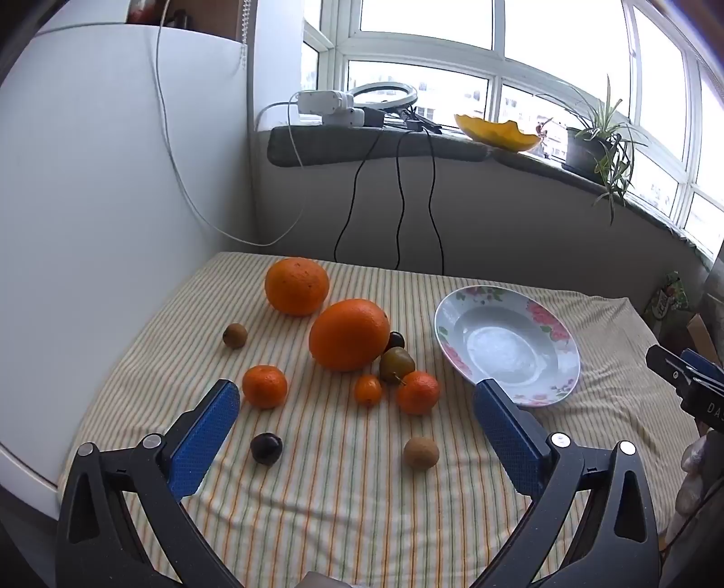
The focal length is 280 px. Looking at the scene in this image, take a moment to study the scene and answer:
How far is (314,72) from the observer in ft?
2.821

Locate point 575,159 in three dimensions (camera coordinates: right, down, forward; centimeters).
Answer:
(51.9, -33.5, 44.3)

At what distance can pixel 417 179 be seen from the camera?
0.466 metres

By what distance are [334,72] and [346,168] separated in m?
0.849

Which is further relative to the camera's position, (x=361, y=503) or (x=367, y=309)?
(x=367, y=309)

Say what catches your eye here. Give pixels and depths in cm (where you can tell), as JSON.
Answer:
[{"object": "striped cloth", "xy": [344, 489], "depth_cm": 17.0}, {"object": "green-brown plum", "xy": [396, 364], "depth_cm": 24.2}, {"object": "tiny orange fruit", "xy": [368, 389], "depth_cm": 22.6}, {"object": "dark plum", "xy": [266, 448], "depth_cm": 17.5}, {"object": "empty white floral plate", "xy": [457, 312], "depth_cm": 30.3}, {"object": "white wall panel", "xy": [91, 181]}]

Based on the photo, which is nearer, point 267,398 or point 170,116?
point 267,398

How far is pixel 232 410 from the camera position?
95mm

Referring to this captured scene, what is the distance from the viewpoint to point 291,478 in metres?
0.174

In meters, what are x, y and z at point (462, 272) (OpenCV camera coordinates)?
(0.232, -0.064, 0.580)

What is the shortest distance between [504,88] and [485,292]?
120.5 centimetres

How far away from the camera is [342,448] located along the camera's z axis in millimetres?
197

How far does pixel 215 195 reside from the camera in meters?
0.410

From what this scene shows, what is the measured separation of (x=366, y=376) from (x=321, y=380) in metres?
0.044

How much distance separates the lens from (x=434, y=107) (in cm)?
99.8

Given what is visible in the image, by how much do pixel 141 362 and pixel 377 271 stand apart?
33.6 centimetres

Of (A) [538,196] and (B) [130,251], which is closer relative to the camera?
(B) [130,251]

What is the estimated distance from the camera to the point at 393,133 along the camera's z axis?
0.432 m
